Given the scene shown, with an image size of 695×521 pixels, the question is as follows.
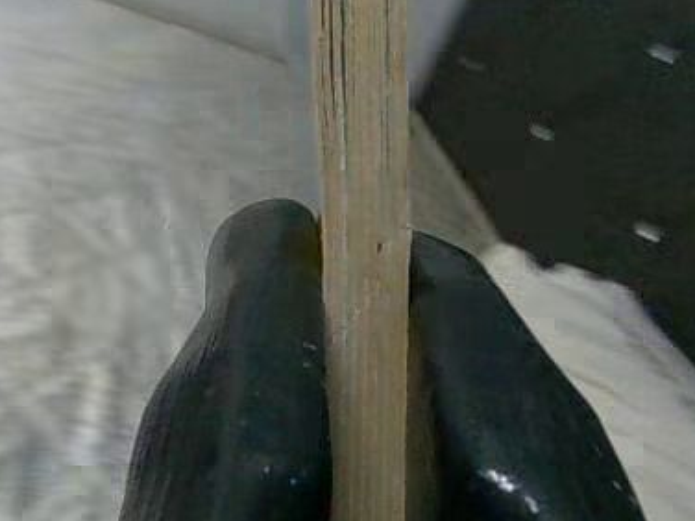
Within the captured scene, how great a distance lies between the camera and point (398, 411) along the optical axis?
0.073m

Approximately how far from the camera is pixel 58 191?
76.6 centimetres

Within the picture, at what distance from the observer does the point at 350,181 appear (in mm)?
74

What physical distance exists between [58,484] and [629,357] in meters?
0.468

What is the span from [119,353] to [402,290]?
591mm

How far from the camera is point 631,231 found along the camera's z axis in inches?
36.56

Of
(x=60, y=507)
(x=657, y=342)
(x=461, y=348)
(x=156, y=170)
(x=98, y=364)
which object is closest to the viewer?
(x=461, y=348)

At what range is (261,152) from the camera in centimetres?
104.0

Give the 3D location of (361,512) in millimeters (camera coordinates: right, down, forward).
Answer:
(1, 23, 72)

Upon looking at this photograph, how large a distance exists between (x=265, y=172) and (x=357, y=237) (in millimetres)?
934

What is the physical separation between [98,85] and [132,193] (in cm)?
24.9

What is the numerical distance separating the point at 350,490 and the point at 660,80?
3.199ft

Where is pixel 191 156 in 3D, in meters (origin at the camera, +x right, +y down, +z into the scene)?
(-0.202, -0.135, 0.943)

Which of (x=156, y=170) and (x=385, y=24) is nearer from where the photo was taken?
(x=385, y=24)

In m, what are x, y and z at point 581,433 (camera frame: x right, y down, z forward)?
(0.019, 0.014, 0.066)

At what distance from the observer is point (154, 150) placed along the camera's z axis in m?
0.916

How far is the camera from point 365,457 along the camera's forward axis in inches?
2.83

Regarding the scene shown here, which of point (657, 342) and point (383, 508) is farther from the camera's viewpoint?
point (657, 342)

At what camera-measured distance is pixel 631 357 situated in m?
0.664

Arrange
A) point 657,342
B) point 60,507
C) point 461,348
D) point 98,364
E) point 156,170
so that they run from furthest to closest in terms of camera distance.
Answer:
1. point 156,170
2. point 657,342
3. point 98,364
4. point 60,507
5. point 461,348

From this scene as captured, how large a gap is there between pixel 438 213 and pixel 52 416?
0.707 m

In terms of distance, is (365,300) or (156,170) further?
(156,170)

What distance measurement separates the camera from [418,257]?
0.082 meters
